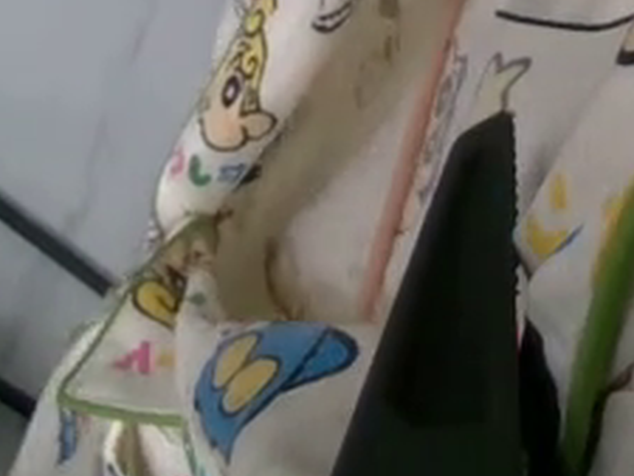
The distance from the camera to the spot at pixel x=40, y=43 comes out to 114.0 cm.
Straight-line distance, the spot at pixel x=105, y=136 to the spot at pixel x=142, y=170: 5.8 cm.
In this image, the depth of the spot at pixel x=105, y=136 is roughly 114.6 cm.
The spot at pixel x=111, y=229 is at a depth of 112.9 cm.
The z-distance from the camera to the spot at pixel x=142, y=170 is 114.8 cm.
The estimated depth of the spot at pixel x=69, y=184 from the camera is 112.5 cm.
